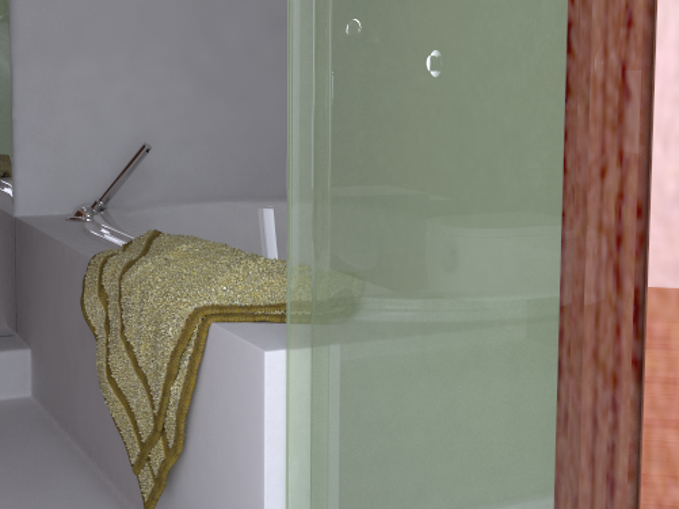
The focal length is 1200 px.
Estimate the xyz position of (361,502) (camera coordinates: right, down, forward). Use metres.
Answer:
(0.03, 0.33, 1.63)

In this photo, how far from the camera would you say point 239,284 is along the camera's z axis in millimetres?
2048

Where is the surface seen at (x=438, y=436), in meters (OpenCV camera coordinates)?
(0.12, 0.22, 1.43)

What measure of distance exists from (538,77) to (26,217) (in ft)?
7.73

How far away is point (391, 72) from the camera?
4.87 ft

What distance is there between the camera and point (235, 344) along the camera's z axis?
1858mm

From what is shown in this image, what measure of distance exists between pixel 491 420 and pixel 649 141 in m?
0.52

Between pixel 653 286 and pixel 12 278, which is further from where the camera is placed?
pixel 12 278

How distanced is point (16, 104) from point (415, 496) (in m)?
2.15

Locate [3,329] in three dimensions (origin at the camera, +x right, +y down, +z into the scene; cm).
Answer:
(-90, 20, 334)

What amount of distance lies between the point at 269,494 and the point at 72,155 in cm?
182

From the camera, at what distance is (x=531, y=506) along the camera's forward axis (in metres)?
1.26

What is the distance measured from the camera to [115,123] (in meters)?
3.41

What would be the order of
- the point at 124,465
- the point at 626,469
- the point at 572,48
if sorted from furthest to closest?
the point at 124,465 → the point at 572,48 → the point at 626,469

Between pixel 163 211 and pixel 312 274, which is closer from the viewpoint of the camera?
pixel 312 274

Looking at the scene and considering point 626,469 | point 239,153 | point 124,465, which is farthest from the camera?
point 239,153

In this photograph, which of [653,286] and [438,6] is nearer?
[653,286]

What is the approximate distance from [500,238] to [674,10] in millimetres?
504

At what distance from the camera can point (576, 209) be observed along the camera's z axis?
994 millimetres

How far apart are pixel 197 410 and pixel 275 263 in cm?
28

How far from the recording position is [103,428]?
2587 millimetres

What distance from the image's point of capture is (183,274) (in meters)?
2.17

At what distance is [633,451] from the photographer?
91cm
